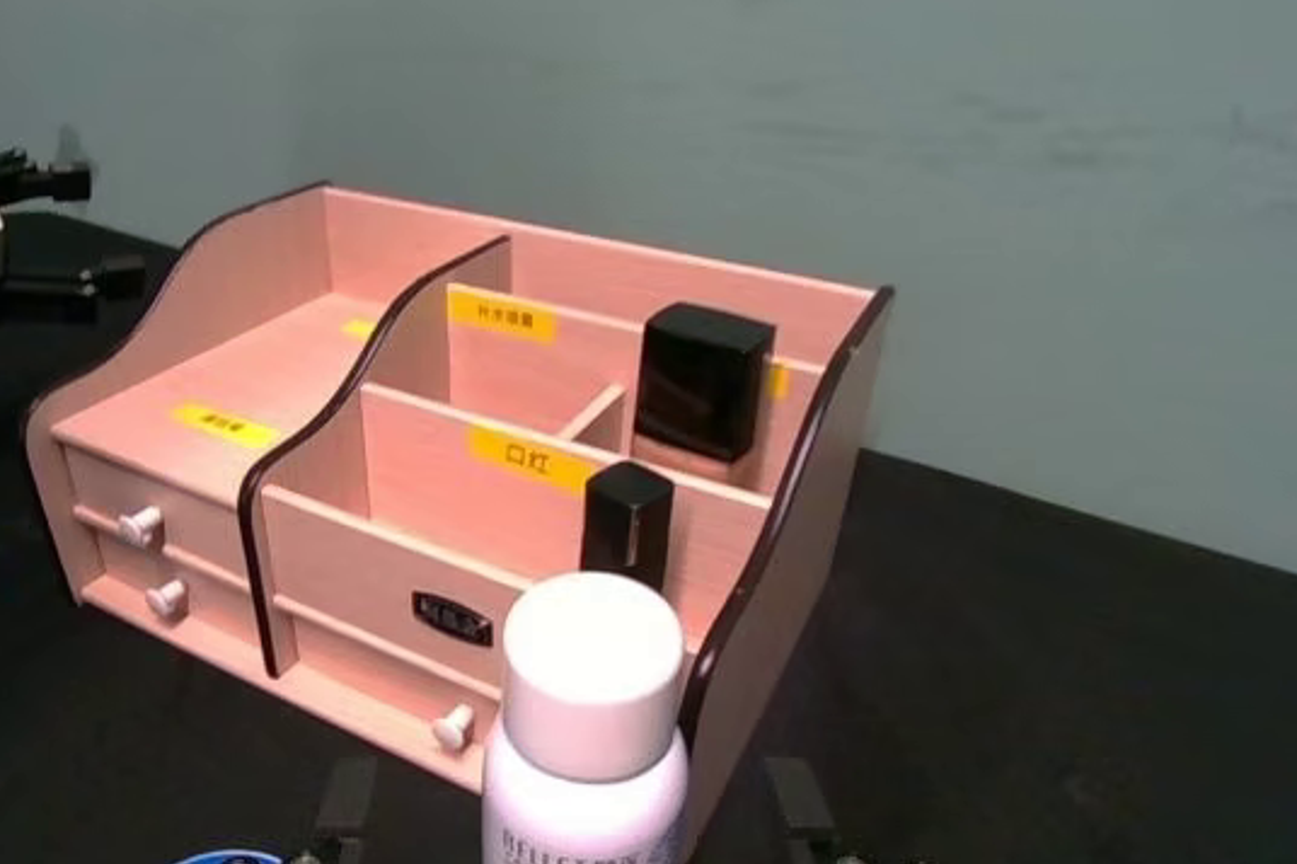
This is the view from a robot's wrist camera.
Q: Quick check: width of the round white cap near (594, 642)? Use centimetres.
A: about 3.2 centimetres
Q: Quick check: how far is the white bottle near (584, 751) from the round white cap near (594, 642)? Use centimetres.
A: about 2.0 centimetres
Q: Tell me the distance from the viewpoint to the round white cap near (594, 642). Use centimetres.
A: about 18.2 centimetres
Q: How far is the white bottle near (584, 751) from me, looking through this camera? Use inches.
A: about 7.0 inches
